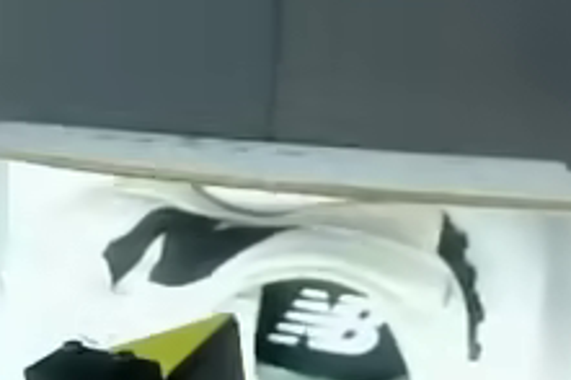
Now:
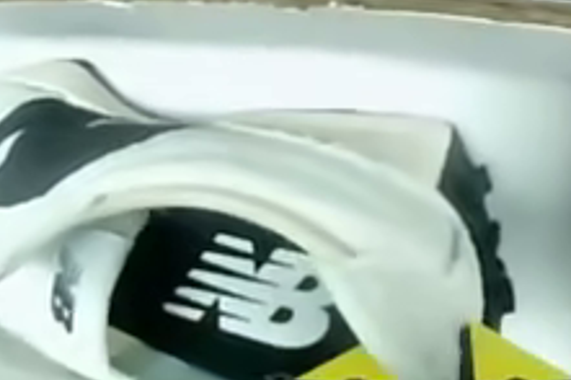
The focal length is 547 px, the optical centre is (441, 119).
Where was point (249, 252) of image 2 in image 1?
[324, 298]
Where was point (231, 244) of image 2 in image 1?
[312, 294]
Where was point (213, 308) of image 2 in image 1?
[303, 335]
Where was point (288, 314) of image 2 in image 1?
[352, 333]
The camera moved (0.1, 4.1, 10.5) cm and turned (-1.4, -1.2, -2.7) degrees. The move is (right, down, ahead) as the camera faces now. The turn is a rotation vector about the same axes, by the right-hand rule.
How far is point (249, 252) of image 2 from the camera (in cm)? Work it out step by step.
In image 1: (324, 298)
Lens distortion: too large to triangulate
Depth by eye ≈ 14.7 cm
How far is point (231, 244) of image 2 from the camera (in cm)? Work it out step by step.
In image 1: (312, 294)
Lens distortion: too large to triangulate
Depth by eye ≈ 14.8 cm
